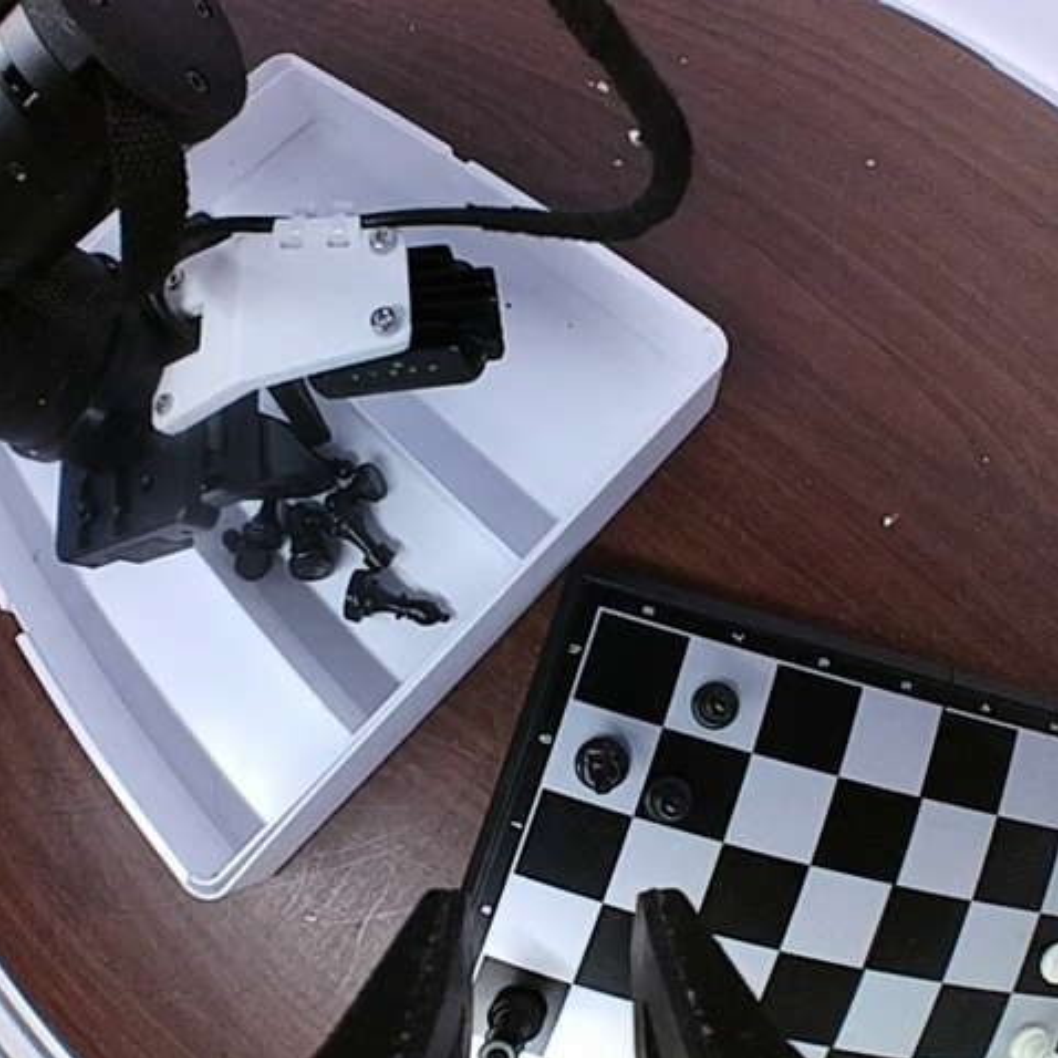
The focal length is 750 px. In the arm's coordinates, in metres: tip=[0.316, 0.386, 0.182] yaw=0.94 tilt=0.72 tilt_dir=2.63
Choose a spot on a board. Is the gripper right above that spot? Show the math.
Board: at (886, 839)
Going straight down, the gripper lands at: (600, 826)
Offset right in the picture: about 0.098 m
Offset up in the picture: about -0.012 m
Picture right, in the arm's axes = (cos(yaw), sin(yaw)) = (cos(0.94), sin(0.94)) = (0.590, 0.808)
Picture up, in the arm's axes = (-sin(yaw), cos(yaw)) = (-0.808, 0.590)
Move = offset right * picture right + offset up * picture up = 0.098 * (0.590, 0.808) + (-0.012) * (-0.808, 0.590) = (0.068, 0.072) m
Goal = tip + move = (0.316, 0.386) + (0.068, 0.072) = (0.384, 0.458) m
Length of the move = sqrt(0.068^2 + 0.072^2) = 0.099 m
Lined up (within 0.02 m)? 0.099 >= 0.02, so no
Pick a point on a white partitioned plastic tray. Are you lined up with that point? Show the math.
White partitioned plastic tray: at (231, 707)
Going straight down, the gripper lands at: (600, 826)
Offset right in the picture: about -0.142 m
Offset up in the picture: about 0.041 m
Picture right, in the arm's axes = (cos(yaw), sin(yaw)) = (cos(0.94), sin(0.94)) = (0.590, 0.808)
Picture up, in the arm's axes = (-sin(yaw), cos(yaw)) = (-0.808, 0.590)
Move = offset right * picture right + offset up * picture up = -0.142 * (0.590, 0.808) + 0.041 * (-0.808, 0.590) = (-0.117, -0.091) m
Goal = tip + move = (0.316, 0.386) + (-0.117, -0.091) = (0.199, 0.295) m
Length of the move = sqrt((-0.117)^2 + (-0.091)^2) = 0.148 m
Lined up (within 0.02 m)? 0.148 >= 0.02, so no
